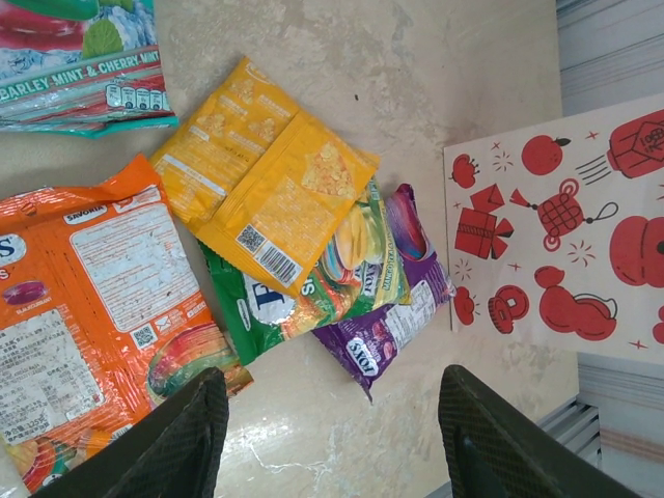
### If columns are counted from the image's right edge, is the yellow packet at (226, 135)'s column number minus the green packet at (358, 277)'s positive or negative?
positive

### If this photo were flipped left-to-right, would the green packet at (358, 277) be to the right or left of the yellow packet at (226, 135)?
left

